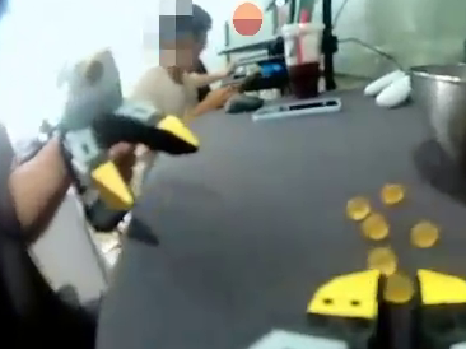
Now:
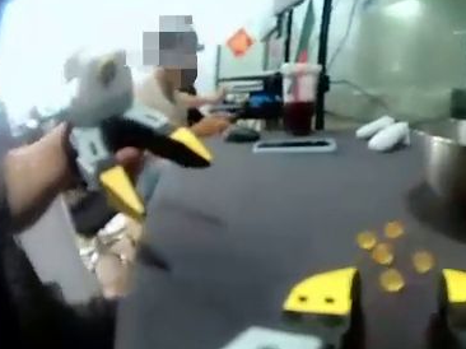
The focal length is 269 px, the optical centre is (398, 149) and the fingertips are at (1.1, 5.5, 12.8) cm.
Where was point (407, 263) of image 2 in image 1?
[405, 237]
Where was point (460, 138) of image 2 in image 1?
out of view
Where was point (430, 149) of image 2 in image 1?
[435, 92]
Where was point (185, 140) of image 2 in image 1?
[172, 128]
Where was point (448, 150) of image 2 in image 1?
[456, 91]
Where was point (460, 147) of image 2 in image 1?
out of view
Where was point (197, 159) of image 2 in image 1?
[186, 146]
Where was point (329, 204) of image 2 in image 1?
[324, 167]
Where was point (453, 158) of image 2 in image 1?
[463, 101]
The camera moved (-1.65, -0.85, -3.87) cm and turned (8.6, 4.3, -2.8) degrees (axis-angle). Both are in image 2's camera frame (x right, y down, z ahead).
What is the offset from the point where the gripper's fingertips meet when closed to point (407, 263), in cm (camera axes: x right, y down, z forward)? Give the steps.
Match in image 1: (405, 237)
Lens distortion: small
Corrected for the turn = (405, 237) rotated by (-8.6, -4.3, 2.8) degrees = (379, 284)
Parallax in x = 379 − 407 = -28 px
Pixels from centre = 379 − 398 = -19 px
Depth = (focal length × move right − pixels from centre × move ahead) ÷ parallax = (269 × (-1.65) − (-19) × (-3.87)) ÷ (-28) = (-443.85 − 73.53) ÷ (-28) = -517.38 ÷ (-28) = 18.5 cm
Right of the camera ≈ 0.6 cm
Down from the camera ≈ 8.4 cm
From the fingertips = (right, down, depth) − fingertips = (0.6, 8.4, 18.5) − (1.1, 5.5, 12.8) = (-0.5, 2.9, 5.7) cm
Between the fingers? no
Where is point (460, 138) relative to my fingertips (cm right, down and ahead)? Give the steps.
Match in image 1: out of view, so can't triangulate
Estimated depth ≈ 33.3 cm
Right of the camera = (x − centre x) × depth ÷ focal length = (460 − 398) × 33.3 ÷ 269 = 7.7 cm
Down from the camera = (y − centre y) × depth ÷ focal length = (138 − 149) × 33.3 ÷ 269 = -1.4 cm
From the fingertips = (right, down, depth) − fingertips = (7.7, -1.4, 33.3) − (1.1, 5.5, 12.8) = (6.6, -6.9, 20.5) cm
Between the fingers? no
